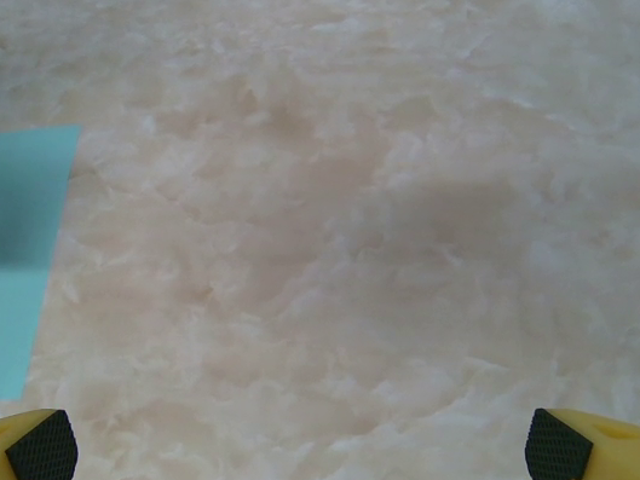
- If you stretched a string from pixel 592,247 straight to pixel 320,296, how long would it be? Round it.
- 15 cm.
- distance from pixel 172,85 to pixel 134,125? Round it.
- 4 cm.
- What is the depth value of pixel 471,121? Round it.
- 31 cm.
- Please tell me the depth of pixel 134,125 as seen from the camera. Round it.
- 34 cm.
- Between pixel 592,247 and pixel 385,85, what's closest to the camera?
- Pixel 592,247.
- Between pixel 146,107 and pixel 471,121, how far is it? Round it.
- 23 cm.
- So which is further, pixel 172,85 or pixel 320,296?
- Pixel 172,85.
